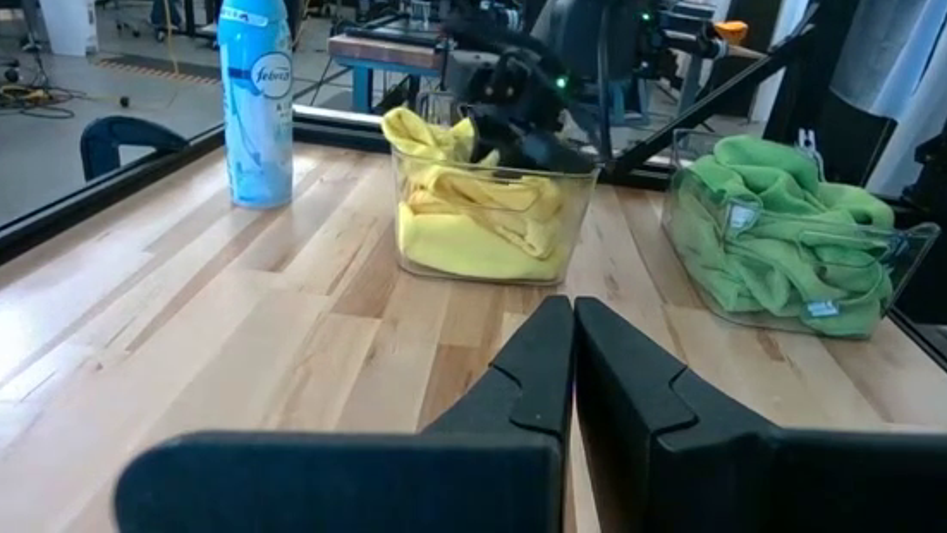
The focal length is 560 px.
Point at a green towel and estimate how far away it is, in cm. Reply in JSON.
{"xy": [784, 263], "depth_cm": 47.1}
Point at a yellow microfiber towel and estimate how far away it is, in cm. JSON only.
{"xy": [478, 220], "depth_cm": 43.8}
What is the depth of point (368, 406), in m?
0.32
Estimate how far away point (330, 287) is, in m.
0.43
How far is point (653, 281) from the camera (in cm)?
52.1
